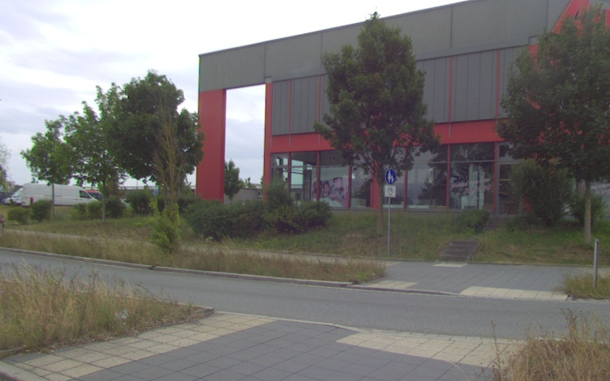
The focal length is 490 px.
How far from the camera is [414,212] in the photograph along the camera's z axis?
24.1 metres

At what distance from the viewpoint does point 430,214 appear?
71.1 feet

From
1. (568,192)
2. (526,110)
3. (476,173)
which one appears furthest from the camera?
(476,173)

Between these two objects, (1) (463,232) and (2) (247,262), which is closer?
(2) (247,262)

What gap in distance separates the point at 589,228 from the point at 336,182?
15.8 metres

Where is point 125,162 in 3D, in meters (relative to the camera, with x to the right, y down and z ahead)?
(-9.07, -1.36, 25.81)

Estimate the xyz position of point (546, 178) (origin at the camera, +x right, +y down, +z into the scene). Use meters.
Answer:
(9.86, -0.51, 19.28)

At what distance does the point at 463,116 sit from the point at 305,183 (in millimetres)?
12107

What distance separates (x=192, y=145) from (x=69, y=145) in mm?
11229

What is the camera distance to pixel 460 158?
28.2 metres

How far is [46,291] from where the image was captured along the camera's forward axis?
662cm

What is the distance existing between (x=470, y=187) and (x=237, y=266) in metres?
16.1

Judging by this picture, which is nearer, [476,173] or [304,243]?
[304,243]

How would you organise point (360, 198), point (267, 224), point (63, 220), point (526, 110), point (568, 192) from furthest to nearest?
point (63, 220), point (360, 198), point (267, 224), point (568, 192), point (526, 110)

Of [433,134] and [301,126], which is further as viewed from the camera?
[301,126]

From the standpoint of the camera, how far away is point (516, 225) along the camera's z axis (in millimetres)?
20193

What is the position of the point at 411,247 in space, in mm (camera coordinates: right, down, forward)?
(3971, 2085, 17916)

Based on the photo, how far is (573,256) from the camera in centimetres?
1540

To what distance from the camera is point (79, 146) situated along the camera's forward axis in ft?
92.2

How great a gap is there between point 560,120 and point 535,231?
5.56m

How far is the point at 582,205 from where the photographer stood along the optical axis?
18874mm

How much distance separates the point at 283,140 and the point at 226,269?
61.7 ft

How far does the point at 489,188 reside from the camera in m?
23.7
